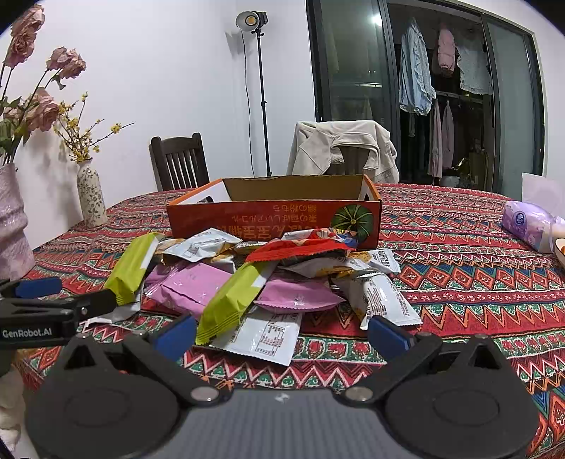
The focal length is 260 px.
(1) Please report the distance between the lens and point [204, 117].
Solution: 133.0 centimetres.
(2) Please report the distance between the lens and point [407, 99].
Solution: 212.1 centimetres.
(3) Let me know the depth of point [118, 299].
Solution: 23.5 centimetres.
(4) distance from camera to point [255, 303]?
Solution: 21.5 centimetres.
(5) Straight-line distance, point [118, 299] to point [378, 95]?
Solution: 232.0 centimetres.
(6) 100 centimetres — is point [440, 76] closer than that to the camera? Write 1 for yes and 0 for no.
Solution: 0
